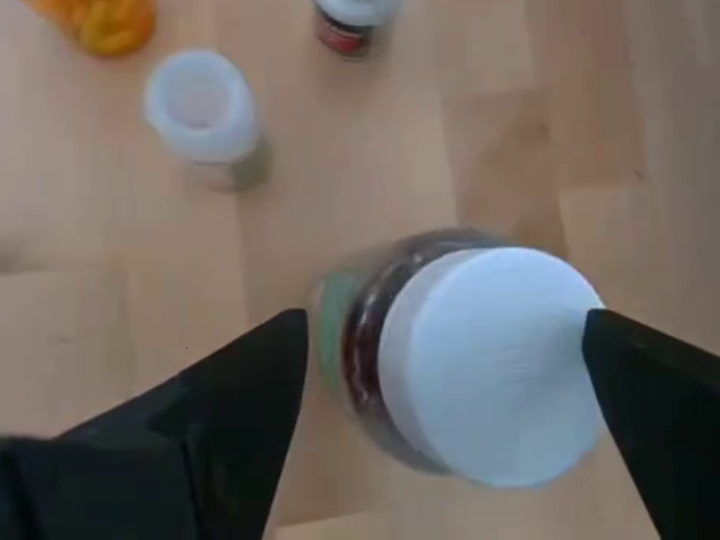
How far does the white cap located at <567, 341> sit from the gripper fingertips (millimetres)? 26
